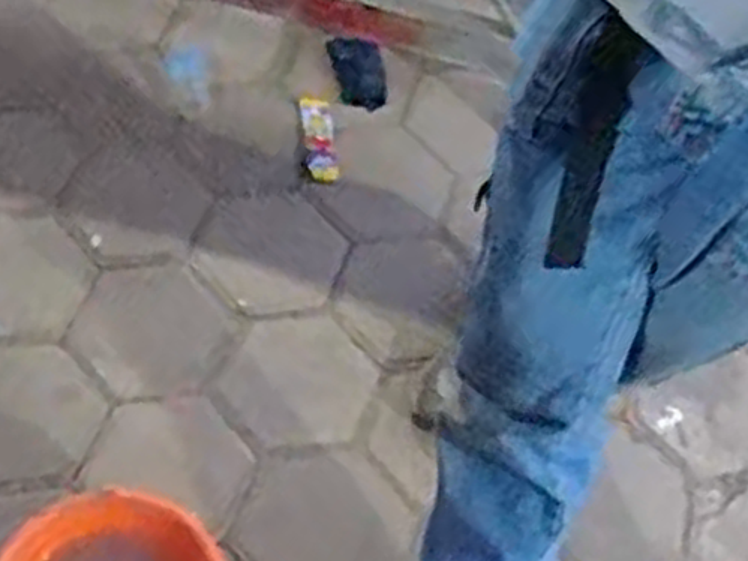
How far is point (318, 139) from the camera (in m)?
1.502
